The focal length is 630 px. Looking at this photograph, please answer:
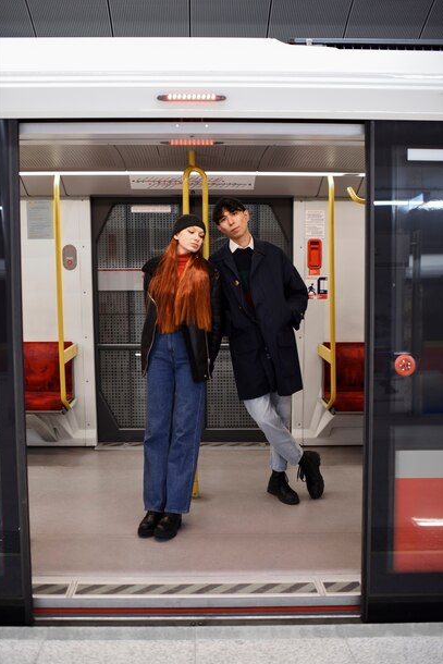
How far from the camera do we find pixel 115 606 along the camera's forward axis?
2.66 metres

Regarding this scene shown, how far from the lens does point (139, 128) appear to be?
8.46 feet

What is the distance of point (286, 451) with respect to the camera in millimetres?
3763

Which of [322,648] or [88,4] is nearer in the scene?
[322,648]

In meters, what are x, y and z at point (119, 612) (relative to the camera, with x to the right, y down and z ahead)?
(-0.43, 1.18, 2.64)

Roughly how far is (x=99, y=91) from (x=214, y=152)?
1.79 m

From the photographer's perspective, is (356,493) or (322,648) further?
(356,493)

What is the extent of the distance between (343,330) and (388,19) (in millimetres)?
3227

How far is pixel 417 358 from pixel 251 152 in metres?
2.23

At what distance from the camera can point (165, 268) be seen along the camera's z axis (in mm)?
3306

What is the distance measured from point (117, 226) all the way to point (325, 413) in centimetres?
227

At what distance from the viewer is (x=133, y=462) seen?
15.6ft

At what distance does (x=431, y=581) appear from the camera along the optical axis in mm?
2615

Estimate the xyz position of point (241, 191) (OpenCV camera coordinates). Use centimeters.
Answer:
(15, -110, 490)

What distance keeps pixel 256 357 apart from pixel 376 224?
50.7 inches

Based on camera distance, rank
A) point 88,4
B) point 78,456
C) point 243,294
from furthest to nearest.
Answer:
point 88,4 > point 78,456 > point 243,294

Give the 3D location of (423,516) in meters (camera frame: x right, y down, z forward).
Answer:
(0.85, 0.78, 2.63)

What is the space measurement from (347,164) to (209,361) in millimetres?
1895

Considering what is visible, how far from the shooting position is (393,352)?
2.57m

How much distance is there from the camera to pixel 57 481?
4337 millimetres

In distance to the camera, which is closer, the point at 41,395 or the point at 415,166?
the point at 415,166

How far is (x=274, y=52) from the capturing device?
2504mm

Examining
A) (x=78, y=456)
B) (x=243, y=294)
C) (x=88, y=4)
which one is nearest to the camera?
(x=243, y=294)
